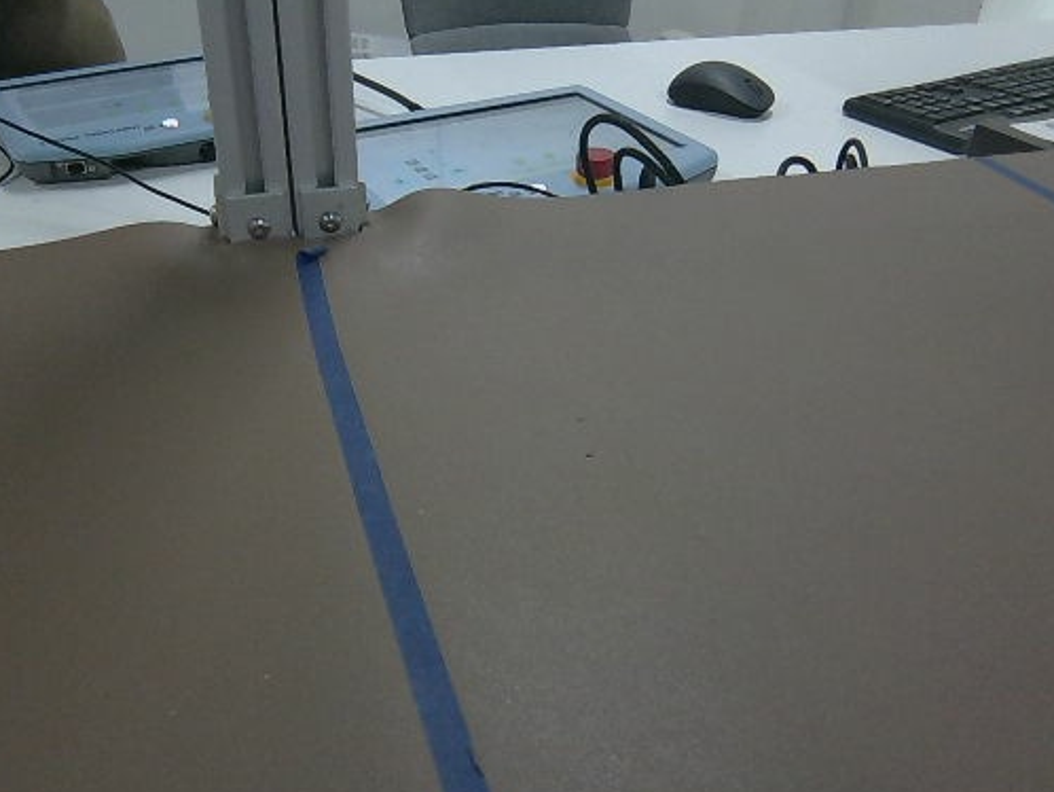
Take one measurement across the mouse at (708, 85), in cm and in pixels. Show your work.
Actual size ~ 9.8 cm
Opposite edges: (673, 79), (773, 97)
Size in the image = sqrt((773 - 673)**2 + (97 - 79)**2) = 102 px
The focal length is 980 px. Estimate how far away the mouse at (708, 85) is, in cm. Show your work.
Distance = focal length * actual size / size in the image = 980 * 9.8 / 102 = 94.2 cm
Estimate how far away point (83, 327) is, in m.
0.393
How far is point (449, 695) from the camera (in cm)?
24.2
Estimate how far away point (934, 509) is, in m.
0.305
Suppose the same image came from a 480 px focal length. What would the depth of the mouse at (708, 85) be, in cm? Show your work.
Distance = focal length * actual size / size in the image = 480 * 9.8 / 102 = 46.1 cm
